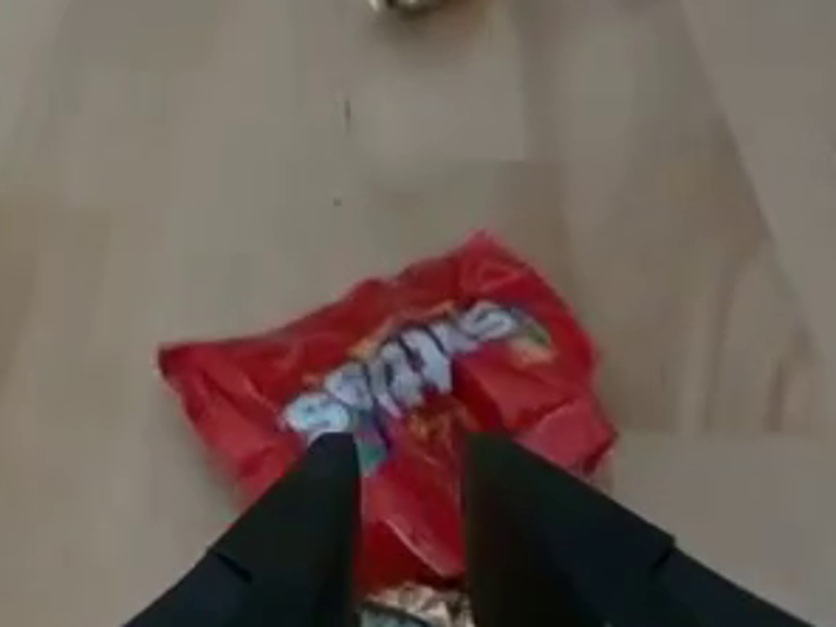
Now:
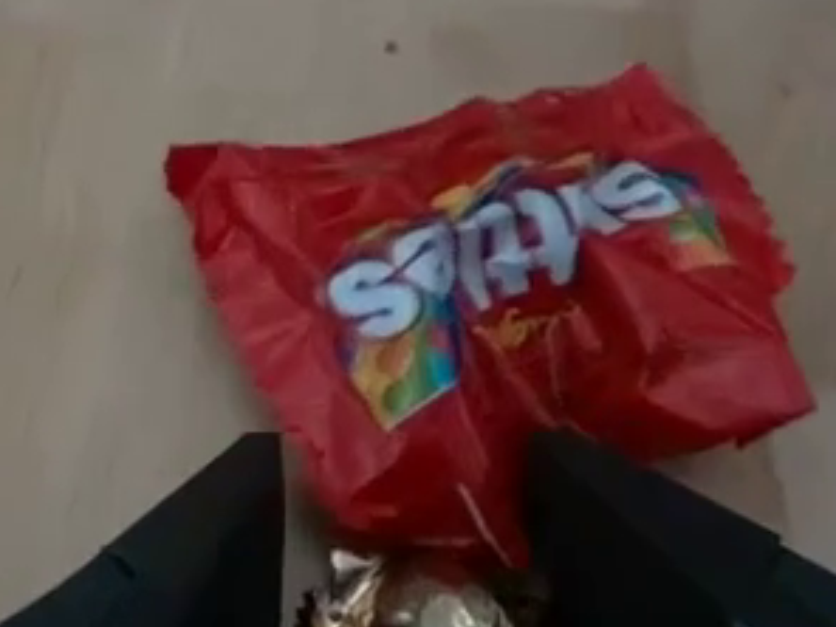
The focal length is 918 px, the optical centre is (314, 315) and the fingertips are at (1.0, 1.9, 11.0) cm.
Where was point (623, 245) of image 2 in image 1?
[481, 358]
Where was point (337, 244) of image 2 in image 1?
[287, 387]
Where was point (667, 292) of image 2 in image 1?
[517, 383]
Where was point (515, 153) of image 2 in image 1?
[399, 310]
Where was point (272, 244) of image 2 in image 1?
[240, 397]
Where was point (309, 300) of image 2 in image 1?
[272, 425]
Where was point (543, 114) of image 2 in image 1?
[416, 280]
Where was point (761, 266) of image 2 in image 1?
[578, 355]
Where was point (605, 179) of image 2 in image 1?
[467, 316]
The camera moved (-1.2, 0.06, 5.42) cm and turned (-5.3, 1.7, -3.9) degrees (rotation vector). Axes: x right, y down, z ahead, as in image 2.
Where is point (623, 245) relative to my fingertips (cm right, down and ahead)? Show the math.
Same point in image 1: (481, 358)
Lens distortion: small
With the camera's turn undone = (481, 358) rotated by (5.3, -1.7, 3.9) degrees = (453, 283)
Parallax in x = 453 - 623 = -170 px
Pixels from centre = 453 - 314 = 139 px
Depth = (focal length · move right - pixels from centre · move ahead) / parallax = (918 · (-1.2) - 139 · 5.42) / (-170) = (-1101.6 - 753.38) / (-170) = -1854.98 / (-170) = 10.9 cm
Right of the camera = (x - centre x) · depth / focal length = (623 - 314) · 10.9 / 918 = 3.7 cm
Down from the camera = (y - centre y) · depth / focal length = (245 - 315) · 10.9 / 918 = -0.8 cm
Offset = (right, down, depth) - fingertips = (3.7, -0.8, 10.9) - (1.0, 1.9, 11.0) = (2.7, -2.7, -0.1) cm
Between the fingers? no
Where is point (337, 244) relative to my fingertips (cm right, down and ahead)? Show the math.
Same point in image 1: (287, 387)
Lens distortion: small
With the camera's turn undone = (287, 387) rotated by (5.3, -1.7, 3.9) degrees = (258, 299)
Parallax in x = 258 - 337 = -79 px
Pixels from centre = 258 - 314 = -56 px
Depth = (focal length · move right - pixels from centre · move ahead) / parallax = (918 · (-1.2) - (-56) · 5.42) / (-79) = (-1101.6 - (-303.52)) / (-79) = -798.08 / (-79) = 10.1 cm
Right of the camera = (x - centre x) · depth / focal length = (337 - 314) · 10.1 / 918 = 0.3 cm
Down from the camera = (y - centre y) · depth / focal length = (244 - 315) · 10.1 / 918 = -0.8 cm
Offset = (right, down, depth) - fingertips = (0.3, -0.8, 10.1) - (1.0, 1.9, 11.0) = (-0.7, -2.7, -0.9) cm
Between the fingers? no
